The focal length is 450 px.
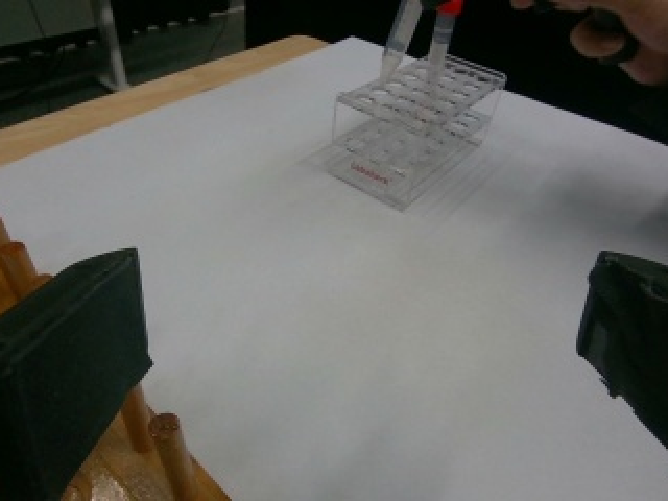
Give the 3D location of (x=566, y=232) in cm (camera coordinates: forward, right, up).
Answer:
(37.5, 19.0, 1.5)

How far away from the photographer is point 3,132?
1.418 ft

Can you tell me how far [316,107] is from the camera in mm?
494

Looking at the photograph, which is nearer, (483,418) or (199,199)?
(483,418)

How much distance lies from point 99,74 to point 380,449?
81.05 inches

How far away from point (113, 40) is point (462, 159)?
1.629m

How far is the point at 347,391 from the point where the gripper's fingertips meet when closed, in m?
0.152

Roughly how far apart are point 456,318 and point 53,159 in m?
0.348

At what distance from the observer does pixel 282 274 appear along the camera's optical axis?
1.012ft

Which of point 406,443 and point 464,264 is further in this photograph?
point 464,264

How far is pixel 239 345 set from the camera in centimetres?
26.2

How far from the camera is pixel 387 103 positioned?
1.176ft

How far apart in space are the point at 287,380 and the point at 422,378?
0.077 m

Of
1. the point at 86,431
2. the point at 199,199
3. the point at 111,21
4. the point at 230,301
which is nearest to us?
the point at 86,431

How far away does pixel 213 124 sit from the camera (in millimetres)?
446

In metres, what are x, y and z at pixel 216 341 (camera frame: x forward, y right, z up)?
(0.263, -0.069, -0.053)

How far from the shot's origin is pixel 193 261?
12.10 inches

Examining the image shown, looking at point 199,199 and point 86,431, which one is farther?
point 199,199

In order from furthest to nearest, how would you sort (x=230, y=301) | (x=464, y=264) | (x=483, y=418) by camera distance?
(x=464, y=264) > (x=230, y=301) > (x=483, y=418)

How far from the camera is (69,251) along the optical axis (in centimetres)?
30.0

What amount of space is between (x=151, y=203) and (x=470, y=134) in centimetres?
30.5

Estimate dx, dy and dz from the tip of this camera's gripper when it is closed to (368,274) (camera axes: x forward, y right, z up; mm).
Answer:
(203, 18, -9)

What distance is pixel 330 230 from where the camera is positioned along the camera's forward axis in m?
0.347

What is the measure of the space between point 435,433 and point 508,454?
0.037m

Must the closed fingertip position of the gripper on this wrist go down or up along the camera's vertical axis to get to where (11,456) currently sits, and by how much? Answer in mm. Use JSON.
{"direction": "down", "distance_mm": 19}

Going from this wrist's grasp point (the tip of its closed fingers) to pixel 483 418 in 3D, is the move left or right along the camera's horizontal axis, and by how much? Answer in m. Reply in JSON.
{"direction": "right", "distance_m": 0.074}

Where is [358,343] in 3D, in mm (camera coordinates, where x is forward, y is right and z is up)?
(274, 14, -56)
